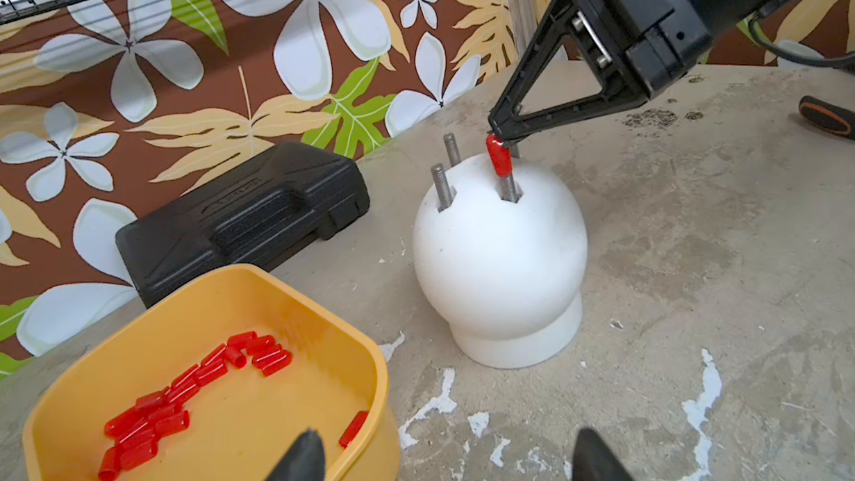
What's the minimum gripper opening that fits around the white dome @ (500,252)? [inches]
4.3
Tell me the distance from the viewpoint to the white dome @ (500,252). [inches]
10.6
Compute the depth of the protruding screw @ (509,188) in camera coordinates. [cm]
27.5
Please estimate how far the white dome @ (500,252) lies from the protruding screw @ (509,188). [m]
0.036
